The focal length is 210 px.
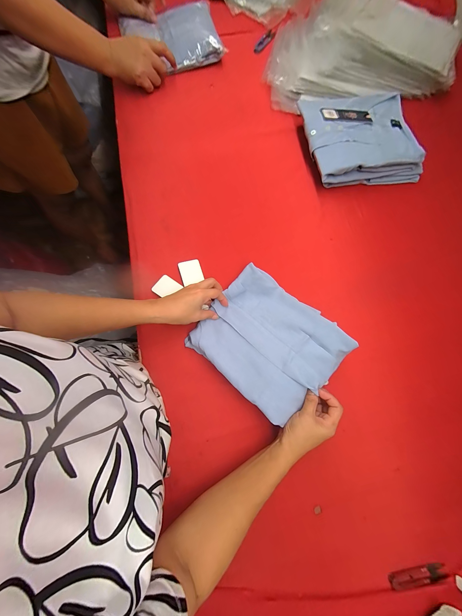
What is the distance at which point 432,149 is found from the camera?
53.2 cm

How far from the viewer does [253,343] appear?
0.384 meters

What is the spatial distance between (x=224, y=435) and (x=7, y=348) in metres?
0.342

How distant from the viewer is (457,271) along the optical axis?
0.483 metres

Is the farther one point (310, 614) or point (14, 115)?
point (14, 115)

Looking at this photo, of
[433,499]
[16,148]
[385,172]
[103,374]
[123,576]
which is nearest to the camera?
[123,576]

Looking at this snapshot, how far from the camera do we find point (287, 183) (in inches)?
20.30

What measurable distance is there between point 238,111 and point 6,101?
1.865ft

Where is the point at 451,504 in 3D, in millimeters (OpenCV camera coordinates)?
(410, 365, 381)

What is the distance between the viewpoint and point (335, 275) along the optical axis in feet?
1.608

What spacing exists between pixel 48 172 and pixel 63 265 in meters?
0.687

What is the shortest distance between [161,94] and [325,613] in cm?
111.3

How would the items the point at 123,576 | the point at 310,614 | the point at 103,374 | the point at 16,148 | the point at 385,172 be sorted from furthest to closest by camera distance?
the point at 16,148, the point at 385,172, the point at 310,614, the point at 103,374, the point at 123,576

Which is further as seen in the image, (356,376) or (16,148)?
(16,148)

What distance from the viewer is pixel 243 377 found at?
1.189 feet

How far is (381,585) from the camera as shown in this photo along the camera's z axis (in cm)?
34.2

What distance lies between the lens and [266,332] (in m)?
0.389

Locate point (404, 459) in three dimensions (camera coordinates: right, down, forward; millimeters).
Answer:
(335, 293, 396)

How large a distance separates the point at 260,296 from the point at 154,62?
24.58 inches

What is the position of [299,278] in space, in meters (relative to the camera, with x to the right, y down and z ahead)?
(0.166, -0.070, 0.496)

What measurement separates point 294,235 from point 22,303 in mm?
497

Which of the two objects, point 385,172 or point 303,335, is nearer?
point 303,335

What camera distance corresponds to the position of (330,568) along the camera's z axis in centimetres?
34.1
